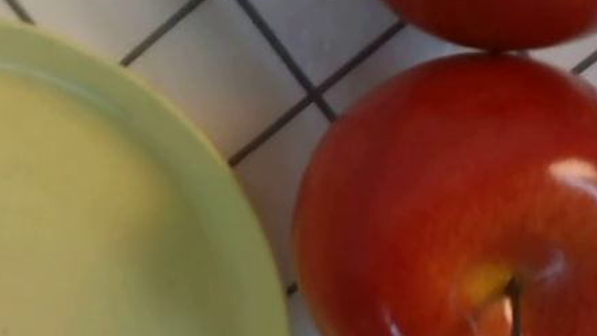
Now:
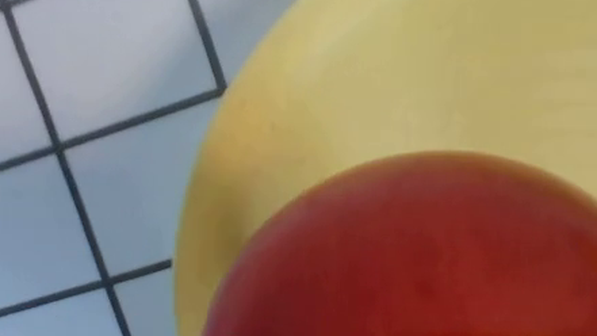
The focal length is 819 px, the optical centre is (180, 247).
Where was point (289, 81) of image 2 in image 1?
out of view
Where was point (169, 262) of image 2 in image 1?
out of view
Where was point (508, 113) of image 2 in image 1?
out of view
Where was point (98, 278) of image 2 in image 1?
out of view
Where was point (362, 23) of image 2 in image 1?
out of view
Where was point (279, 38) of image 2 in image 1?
out of view
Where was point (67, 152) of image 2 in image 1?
out of view
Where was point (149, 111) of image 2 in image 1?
out of view
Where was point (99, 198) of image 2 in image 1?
out of view
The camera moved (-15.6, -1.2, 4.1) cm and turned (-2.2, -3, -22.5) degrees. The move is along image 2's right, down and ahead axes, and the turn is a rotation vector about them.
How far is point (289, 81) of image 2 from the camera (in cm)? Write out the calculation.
Same point in image 1: out of view, so can't triangulate
Depth ~ 19.8 cm
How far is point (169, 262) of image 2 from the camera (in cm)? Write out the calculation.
Same point in image 1: out of view, so can't triangulate
Depth ~ 22.6 cm
